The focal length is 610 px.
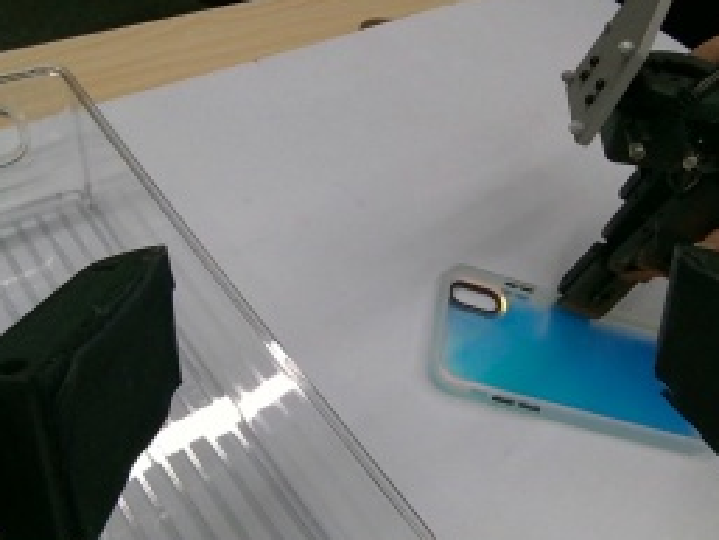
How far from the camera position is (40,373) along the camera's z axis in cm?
6.6

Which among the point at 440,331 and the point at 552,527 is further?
the point at 440,331

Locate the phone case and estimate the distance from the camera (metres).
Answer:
(549, 370), 0.305 metres

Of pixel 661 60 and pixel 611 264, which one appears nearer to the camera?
pixel 661 60

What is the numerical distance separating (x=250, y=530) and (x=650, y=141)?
22.0 centimetres

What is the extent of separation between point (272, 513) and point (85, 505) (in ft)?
0.582

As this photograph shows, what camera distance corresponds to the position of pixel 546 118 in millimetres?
448

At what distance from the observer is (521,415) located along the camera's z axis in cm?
28.7

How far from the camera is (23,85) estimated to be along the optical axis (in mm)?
264

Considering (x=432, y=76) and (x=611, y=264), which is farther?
(x=432, y=76)

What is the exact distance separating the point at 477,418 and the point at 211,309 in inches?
5.34

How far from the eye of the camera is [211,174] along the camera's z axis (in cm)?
34.7

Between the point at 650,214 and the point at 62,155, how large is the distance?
11.92 inches

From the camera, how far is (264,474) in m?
0.246

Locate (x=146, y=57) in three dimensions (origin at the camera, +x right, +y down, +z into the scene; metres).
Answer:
(-0.150, -0.150, 0.434)

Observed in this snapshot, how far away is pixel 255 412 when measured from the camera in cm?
26.3

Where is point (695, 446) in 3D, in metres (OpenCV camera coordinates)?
(0.167, 0.088, 0.293)

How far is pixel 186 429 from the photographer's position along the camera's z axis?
0.252 meters
